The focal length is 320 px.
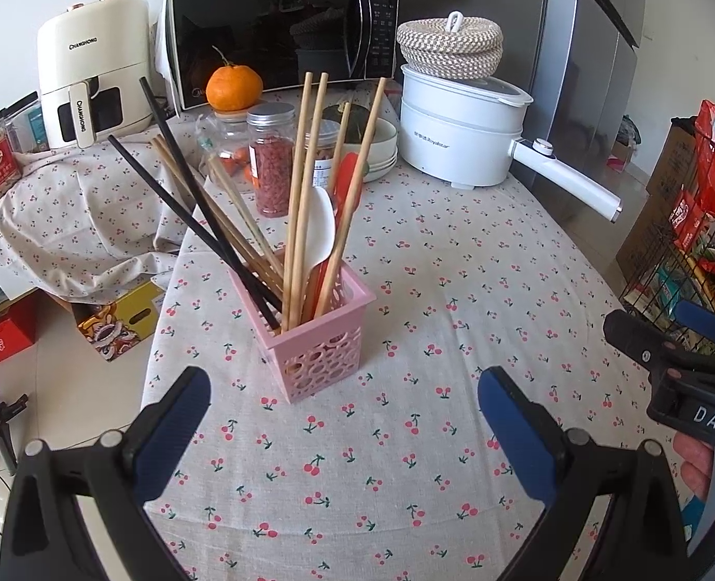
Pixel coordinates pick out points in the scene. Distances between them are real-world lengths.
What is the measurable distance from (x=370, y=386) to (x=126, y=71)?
62.3cm

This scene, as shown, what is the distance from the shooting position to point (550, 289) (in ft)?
1.19

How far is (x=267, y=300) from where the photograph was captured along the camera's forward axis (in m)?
0.23

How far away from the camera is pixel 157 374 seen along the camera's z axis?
25.0cm

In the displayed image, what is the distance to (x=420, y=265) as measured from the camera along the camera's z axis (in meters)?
0.38

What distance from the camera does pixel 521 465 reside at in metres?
0.07

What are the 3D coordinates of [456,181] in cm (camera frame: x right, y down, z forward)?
(16.7, -18.0, 49.3)

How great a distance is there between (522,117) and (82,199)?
763mm

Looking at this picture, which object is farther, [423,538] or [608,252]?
[608,252]

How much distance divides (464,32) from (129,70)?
0.56 meters

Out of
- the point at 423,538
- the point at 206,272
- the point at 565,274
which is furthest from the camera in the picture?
the point at 565,274

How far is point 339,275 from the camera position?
0.23 metres

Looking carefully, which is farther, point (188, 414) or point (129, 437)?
point (188, 414)

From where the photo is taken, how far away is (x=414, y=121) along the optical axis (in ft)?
1.52

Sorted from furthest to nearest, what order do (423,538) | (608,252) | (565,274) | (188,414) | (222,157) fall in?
1. (608,252)
2. (222,157)
3. (565,274)
4. (423,538)
5. (188,414)

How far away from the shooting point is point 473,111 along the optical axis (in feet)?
1.29

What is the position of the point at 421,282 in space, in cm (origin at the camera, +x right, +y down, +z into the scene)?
(7.2, -0.9, 35.8)

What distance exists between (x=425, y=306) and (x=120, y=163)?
53.6 centimetres

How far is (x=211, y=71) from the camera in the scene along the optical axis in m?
0.39

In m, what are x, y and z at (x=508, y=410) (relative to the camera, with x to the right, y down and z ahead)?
(0.048, 0.038, 0.087)

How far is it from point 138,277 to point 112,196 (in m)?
0.18

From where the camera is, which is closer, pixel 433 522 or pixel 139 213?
pixel 433 522

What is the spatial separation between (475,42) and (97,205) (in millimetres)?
657
